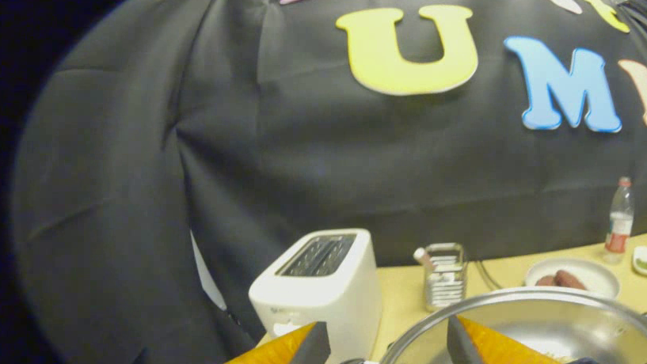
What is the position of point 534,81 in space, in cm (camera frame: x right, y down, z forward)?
(48.3, -31.1, 41.2)

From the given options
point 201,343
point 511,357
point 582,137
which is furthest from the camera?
point 201,343

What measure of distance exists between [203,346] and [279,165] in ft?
2.015

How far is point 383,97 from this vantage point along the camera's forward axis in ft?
1.708

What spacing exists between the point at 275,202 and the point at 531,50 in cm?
82.4

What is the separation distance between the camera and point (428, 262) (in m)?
0.366

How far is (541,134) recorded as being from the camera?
0.412m

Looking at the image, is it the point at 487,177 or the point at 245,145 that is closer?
the point at 487,177

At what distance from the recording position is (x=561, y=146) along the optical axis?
1.289ft

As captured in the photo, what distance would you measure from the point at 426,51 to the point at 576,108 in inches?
16.73

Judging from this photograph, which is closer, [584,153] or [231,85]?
[584,153]

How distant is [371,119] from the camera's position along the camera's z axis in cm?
53.4

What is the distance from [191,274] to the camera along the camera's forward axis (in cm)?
58.9

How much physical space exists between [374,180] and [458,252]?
0.254 meters

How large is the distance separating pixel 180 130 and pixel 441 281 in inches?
33.12

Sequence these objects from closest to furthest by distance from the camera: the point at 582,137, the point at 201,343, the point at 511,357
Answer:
the point at 511,357
the point at 582,137
the point at 201,343

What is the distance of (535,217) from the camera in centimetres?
43.9

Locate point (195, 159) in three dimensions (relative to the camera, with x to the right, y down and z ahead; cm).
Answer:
(-38.5, -8.6, 68.3)

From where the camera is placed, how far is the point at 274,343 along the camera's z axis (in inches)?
4.17

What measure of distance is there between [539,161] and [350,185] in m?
0.455

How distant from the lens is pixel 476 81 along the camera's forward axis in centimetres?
45.6

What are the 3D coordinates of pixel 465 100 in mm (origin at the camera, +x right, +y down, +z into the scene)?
(295, -215, 467)

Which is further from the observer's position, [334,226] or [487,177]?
[334,226]
